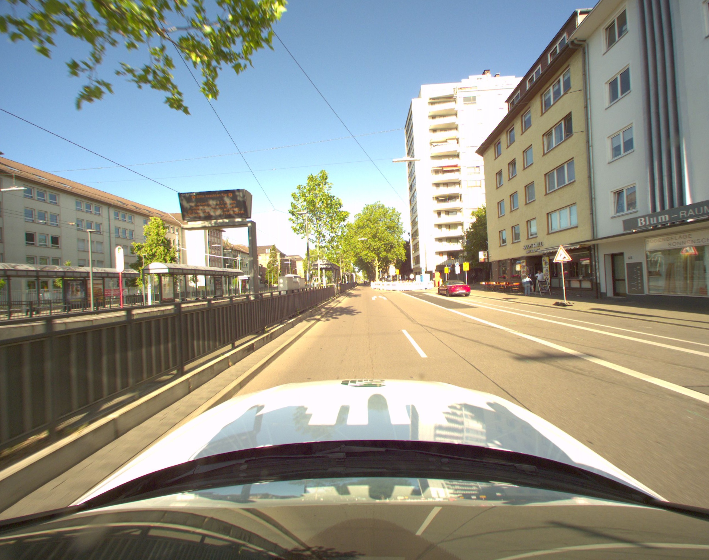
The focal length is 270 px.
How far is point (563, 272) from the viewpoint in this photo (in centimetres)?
1712

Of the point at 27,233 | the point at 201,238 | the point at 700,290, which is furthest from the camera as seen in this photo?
the point at 201,238

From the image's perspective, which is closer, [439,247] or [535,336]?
[535,336]

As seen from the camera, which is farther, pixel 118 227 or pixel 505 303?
pixel 118 227

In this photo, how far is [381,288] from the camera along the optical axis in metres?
41.6

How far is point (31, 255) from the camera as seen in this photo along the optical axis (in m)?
36.6

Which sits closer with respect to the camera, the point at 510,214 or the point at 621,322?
the point at 621,322

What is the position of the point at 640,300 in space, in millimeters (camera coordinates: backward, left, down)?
(-12320, -13062, 1007)

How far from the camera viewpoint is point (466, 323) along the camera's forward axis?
29.9ft

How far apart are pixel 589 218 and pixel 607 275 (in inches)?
130

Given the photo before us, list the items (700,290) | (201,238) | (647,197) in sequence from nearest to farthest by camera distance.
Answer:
(700,290)
(647,197)
(201,238)

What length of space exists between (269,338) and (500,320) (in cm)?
792

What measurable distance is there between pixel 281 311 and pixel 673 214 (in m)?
14.2

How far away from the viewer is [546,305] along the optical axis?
13.7 m

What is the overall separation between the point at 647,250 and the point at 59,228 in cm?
6510

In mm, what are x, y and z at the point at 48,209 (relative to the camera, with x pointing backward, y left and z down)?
(-38843, 45561, -9931)

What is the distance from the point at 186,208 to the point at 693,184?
688 inches

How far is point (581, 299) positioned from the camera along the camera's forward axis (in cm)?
1459

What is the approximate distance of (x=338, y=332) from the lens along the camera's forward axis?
307 inches

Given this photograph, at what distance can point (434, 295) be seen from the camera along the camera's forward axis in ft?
81.2

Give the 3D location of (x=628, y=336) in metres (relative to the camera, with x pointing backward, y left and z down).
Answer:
(-6.62, -6.71, 1.42)

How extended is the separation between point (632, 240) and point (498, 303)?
6.45 m

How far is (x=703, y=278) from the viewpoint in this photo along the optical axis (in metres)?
10.3
